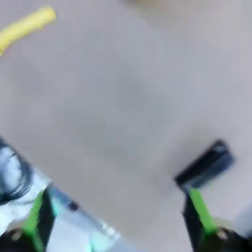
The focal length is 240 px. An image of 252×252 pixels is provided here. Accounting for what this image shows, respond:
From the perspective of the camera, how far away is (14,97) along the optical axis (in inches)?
15.72

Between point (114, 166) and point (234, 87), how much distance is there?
26.5 centimetres

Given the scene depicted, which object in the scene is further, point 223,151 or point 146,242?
point 146,242

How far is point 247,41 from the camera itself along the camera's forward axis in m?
0.378

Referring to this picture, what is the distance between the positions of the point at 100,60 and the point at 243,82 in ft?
0.862

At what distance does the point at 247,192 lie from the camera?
0.451 metres

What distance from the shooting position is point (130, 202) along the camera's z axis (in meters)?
0.450

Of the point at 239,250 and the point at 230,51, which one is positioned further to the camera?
the point at 230,51

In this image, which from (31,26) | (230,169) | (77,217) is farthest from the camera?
(77,217)

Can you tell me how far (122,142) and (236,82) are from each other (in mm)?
236

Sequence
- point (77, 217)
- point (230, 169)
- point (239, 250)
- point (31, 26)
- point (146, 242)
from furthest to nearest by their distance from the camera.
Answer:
point (77, 217) → point (146, 242) → point (230, 169) → point (31, 26) → point (239, 250)

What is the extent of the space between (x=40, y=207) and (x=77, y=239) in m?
0.519

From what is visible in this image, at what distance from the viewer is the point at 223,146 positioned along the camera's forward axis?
412 mm

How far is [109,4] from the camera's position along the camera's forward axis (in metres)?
0.364

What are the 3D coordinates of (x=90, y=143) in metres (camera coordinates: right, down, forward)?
(-0.063, 0.032, 0.420)

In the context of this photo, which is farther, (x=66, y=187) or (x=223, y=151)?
(x=66, y=187)

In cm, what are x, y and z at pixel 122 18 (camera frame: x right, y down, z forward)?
(-0.5, -18.0, 37.0)

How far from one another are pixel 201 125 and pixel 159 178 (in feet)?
0.410

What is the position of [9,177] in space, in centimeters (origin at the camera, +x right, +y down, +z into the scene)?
(-32.3, 14.5, 59.4)

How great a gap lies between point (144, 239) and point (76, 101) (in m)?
0.323

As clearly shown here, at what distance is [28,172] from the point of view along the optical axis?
0.583 metres

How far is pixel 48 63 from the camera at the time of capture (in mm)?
386

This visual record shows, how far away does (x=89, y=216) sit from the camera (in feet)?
2.023
